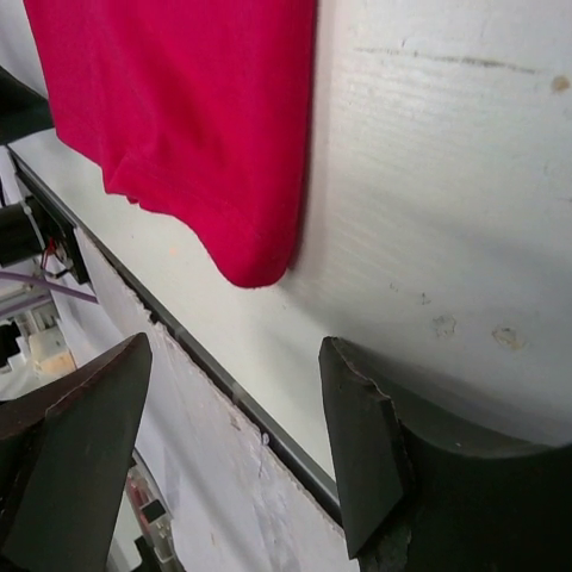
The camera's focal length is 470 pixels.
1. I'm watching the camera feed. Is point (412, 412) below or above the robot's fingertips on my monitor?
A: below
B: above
A
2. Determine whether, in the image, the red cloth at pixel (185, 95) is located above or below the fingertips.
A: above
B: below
A
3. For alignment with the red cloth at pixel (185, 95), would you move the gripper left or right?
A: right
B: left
B
